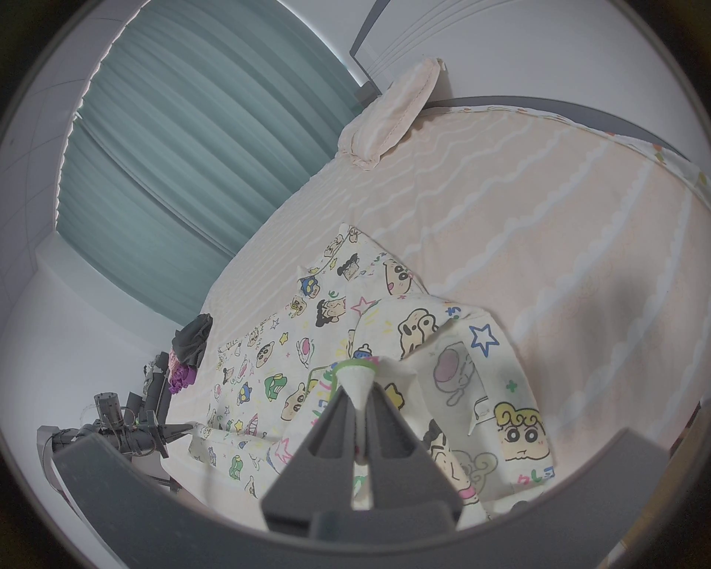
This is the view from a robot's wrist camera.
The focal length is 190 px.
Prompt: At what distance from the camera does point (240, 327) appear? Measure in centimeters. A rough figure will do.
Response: ~48 cm

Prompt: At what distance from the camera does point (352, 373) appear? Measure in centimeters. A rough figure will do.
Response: ~8 cm

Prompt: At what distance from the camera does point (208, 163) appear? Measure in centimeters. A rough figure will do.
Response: ~107 cm

